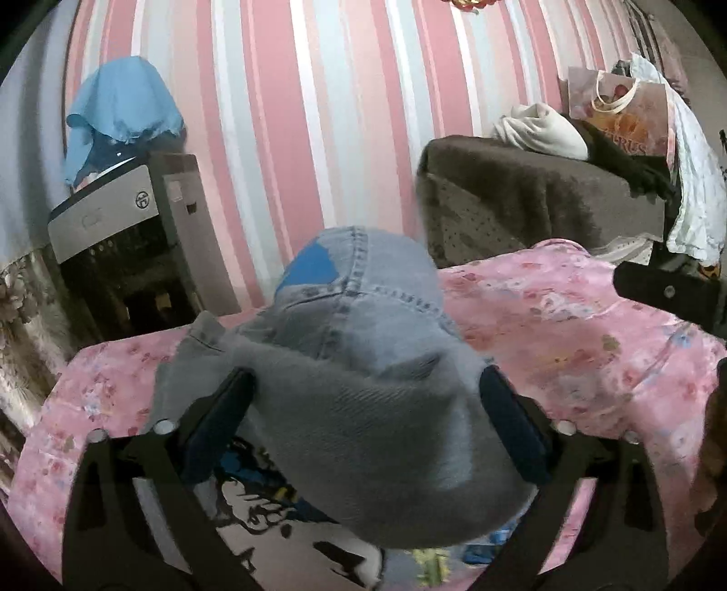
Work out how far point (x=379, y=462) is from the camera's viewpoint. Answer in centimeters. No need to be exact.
Point (x=379, y=462) sits about 9 cm away.
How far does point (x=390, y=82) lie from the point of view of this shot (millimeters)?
The depth is 651 mm.
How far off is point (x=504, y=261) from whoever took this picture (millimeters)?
About 398 mm from the camera.
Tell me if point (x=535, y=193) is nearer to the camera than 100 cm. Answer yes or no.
Yes
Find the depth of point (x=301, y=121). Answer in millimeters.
About 659 mm from the camera.
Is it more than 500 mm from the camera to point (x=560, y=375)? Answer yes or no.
No
